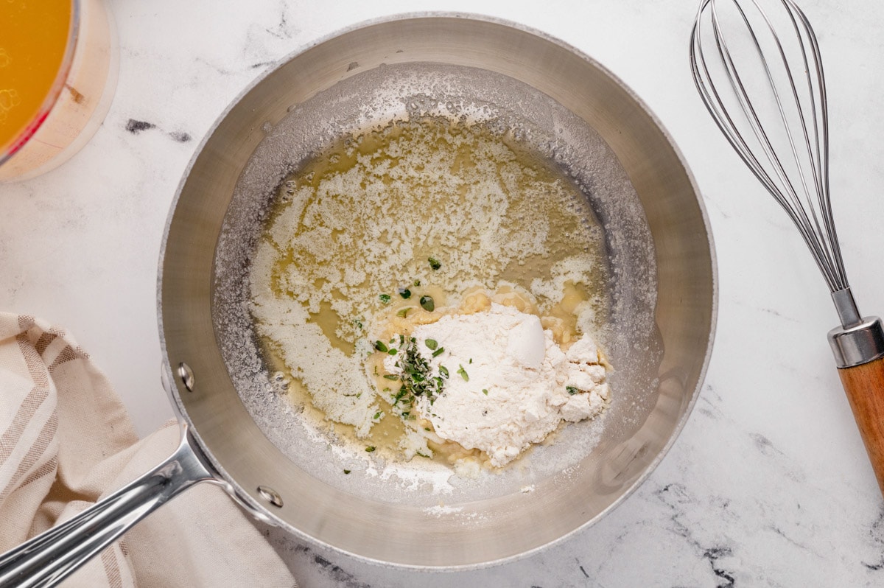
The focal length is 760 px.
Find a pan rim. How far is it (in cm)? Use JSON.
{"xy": [174, 205], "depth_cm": 32.0}
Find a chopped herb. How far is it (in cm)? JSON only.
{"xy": [414, 376], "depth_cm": 36.1}
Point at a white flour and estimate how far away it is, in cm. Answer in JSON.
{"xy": [505, 381], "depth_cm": 34.6}
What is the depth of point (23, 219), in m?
0.362
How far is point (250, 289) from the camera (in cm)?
37.3
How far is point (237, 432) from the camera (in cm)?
35.6
